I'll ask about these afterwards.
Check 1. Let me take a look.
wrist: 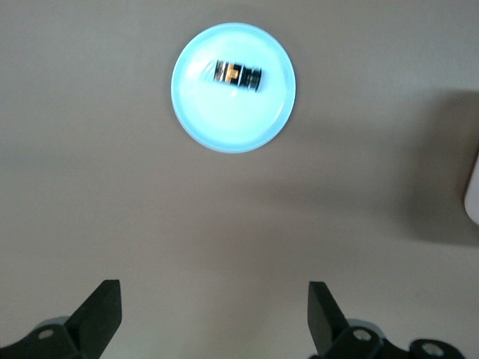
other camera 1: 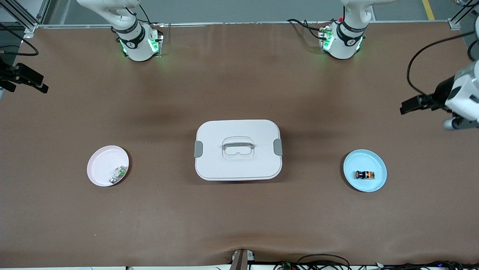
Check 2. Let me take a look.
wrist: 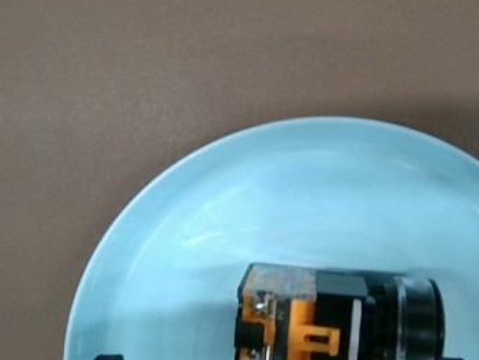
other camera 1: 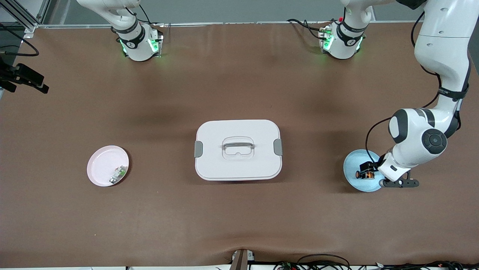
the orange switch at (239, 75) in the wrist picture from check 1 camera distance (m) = 0.452
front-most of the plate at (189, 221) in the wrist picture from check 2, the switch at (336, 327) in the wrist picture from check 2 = switch
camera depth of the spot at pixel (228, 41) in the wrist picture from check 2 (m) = 0.195
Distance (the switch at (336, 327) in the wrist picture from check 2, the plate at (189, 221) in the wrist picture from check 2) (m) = 0.066
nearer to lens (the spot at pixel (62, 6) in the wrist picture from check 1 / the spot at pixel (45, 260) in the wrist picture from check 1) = spot at pixel (62, 6) in the wrist picture from check 1
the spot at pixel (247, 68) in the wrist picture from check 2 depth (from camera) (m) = 0.195
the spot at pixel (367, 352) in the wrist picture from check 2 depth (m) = 0.162
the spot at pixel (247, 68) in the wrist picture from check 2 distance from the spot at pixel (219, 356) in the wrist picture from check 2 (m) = 0.107
